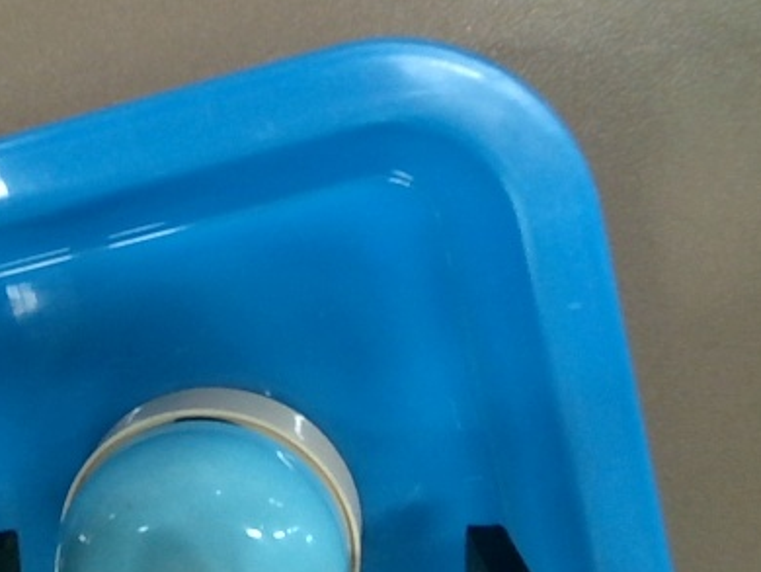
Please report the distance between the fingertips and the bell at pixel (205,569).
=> about 0.032 m
